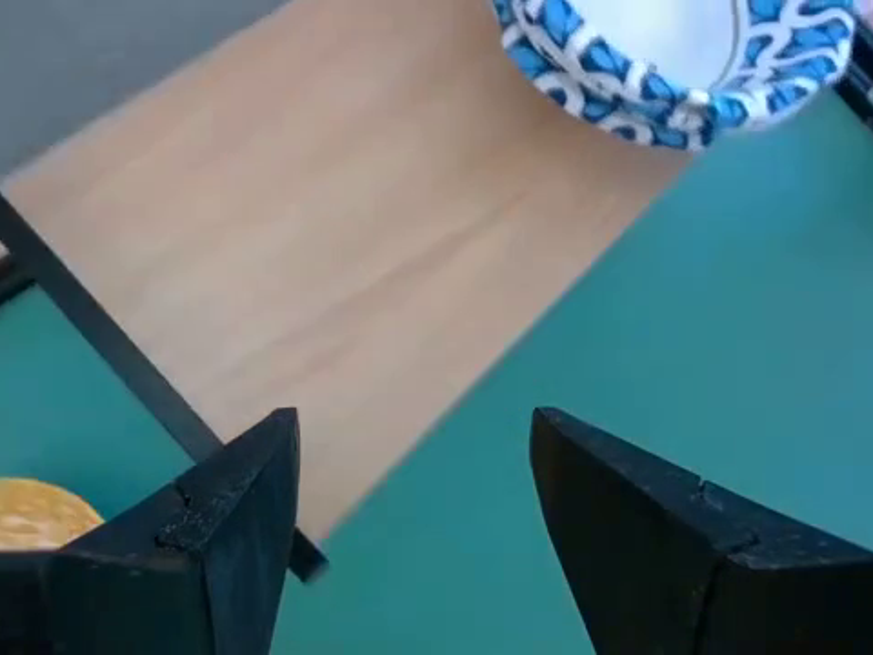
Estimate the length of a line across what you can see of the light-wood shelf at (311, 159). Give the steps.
Actual span ≈ 19.6 cm
Edge pixels: (204, 54), (505, 350)
Apparent span = √((505 - 204)² + (350 - 54)²) = 422 px
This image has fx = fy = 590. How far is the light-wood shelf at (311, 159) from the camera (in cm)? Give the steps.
Depth = focal length · actual span / apparent span = 590 · 19.6 / 422 = 27.4 cm
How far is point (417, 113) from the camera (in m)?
0.30
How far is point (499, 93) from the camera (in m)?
0.31
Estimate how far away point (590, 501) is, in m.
0.08
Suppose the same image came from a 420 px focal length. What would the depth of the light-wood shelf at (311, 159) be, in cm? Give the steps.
Depth = focal length · actual span / apparent span = 420 · 19.6 / 422 = 19.5 cm
